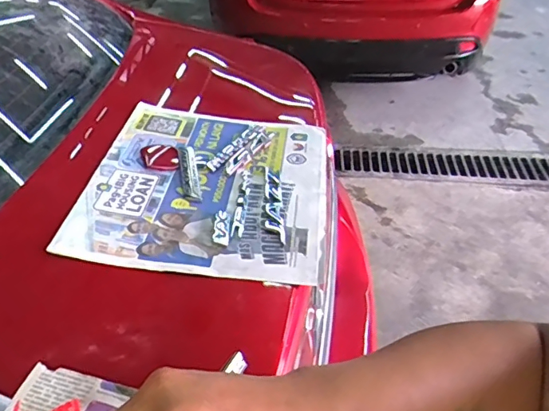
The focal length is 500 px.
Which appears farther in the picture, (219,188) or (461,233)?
(461,233)

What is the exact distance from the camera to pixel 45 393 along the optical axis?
394mm

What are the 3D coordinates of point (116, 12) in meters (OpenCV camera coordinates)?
(-0.338, -0.415, 1.069)

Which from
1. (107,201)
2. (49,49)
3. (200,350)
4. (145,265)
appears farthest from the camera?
(49,49)

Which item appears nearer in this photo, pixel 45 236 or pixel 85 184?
pixel 45 236

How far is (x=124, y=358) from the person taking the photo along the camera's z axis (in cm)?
43.0

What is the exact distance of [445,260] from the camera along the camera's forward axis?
6.790 ft

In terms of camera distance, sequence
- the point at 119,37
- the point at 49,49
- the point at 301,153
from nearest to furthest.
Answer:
the point at 301,153 < the point at 49,49 < the point at 119,37

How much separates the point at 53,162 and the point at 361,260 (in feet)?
2.381

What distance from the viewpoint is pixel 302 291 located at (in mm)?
498

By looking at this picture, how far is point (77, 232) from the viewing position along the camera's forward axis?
532mm

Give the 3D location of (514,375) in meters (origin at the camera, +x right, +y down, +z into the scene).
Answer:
(0.157, 0.112, 0.327)

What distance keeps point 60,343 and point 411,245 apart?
6.109 feet

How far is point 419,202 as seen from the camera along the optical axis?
2415 mm

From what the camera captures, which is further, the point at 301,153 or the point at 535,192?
the point at 535,192

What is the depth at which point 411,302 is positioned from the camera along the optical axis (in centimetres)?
190.8

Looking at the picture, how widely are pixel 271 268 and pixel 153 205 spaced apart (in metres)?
0.170

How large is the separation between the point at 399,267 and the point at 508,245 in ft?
1.668

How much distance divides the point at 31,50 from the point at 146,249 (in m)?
0.461

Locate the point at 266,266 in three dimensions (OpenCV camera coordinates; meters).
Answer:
(-0.009, 0.063, 0.514)

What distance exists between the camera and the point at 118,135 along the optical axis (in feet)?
2.237

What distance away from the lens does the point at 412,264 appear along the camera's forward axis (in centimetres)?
205.5

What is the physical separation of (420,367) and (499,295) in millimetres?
1847
